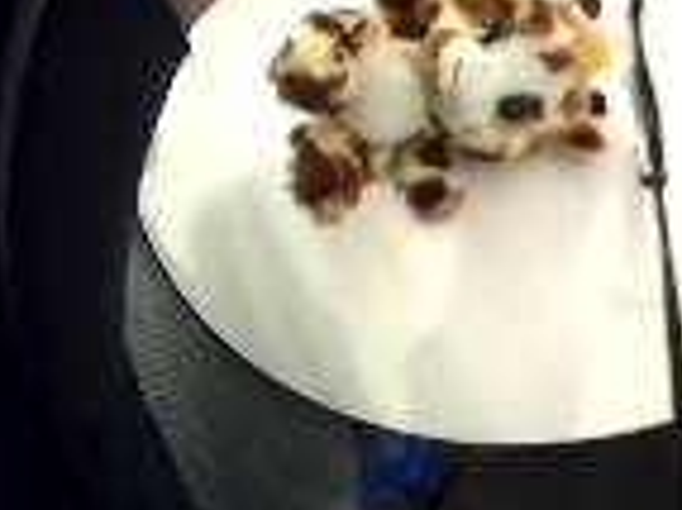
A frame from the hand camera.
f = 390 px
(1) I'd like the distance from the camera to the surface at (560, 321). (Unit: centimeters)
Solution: 18.7 cm
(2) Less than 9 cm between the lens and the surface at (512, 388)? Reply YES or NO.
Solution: NO
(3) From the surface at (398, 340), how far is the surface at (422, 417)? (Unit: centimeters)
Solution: 4.8 cm
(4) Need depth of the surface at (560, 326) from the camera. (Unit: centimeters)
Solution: 18.8 cm
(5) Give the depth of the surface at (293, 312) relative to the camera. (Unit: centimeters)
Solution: 27.9 cm
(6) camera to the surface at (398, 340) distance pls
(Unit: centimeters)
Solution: 24.1 cm
